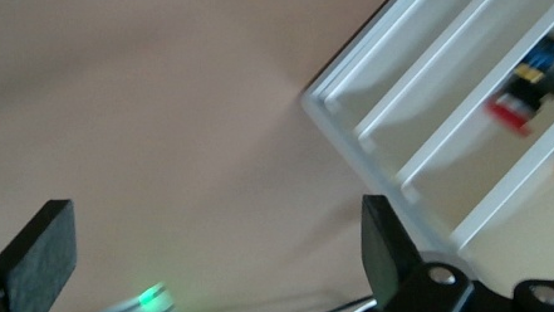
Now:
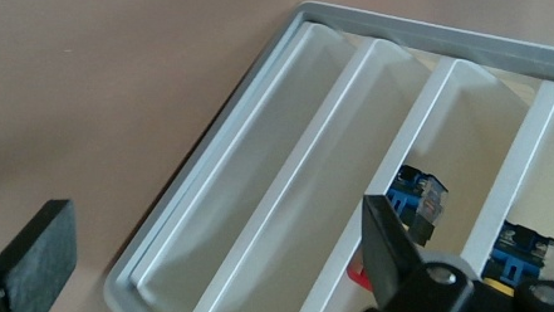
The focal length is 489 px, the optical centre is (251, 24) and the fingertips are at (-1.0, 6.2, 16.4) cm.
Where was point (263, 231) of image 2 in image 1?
[428, 70]
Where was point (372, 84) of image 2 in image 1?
out of view
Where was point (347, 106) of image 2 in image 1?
out of view
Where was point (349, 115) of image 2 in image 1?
out of view
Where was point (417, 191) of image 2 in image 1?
out of view
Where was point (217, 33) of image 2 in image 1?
out of view
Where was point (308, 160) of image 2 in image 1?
[470, 22]
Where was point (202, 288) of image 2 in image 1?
[372, 109]
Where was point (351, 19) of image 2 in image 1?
out of view
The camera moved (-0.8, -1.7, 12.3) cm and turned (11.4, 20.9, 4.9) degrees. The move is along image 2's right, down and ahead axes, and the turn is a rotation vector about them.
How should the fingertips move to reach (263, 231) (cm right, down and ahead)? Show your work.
Same point in image 1: (428, 70)
Lens distortion: small
Corrected for the turn = (428, 70) rotated by (-11.4, -20.9, -4.9) degrees = (252, 159)
Disparity in y = 159 − 231 = -72 px
Pixels from centre = 159 − 24 = 135 px
Depth = (focal length × move down − pixels from centre × move ahead) / disparity = (489 × (-1.7) − 135 × 12.3) / (-72) = (-831.3 − 1660.5) / (-72) = -2491.8 / (-72) = 34.6 cm
Right of the camera ≈ 0.9 cm
Down from the camera ≈ 14.8 cm
Offset = (right, down, depth) − fingertips = (0.9, 14.8, 34.6) − (-1.0, 6.2, 16.4) = (1.9, 8.6, 18.2) cm
Between the fingers? no
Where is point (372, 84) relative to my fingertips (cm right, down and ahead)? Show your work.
Same point in image 1: out of view, so can't triangulate
Estimated depth ≈ 38.5 cm
Right of the camera = (x − centre x) × depth / focal length = (372 − 251) × 38.5 / 489 = 9.5 cm
Down from the camera = (y − centre y) × depth / focal length = (84 − 24) × 38.5 / 489 = 4.7 cm
Offset = (right, down, depth) − fingertips = (9.5, 4.7, 38.5) − (-1.0, 6.2, 16.4) = (10.5, -1.5, 22.1) cm
Between the fingers? no
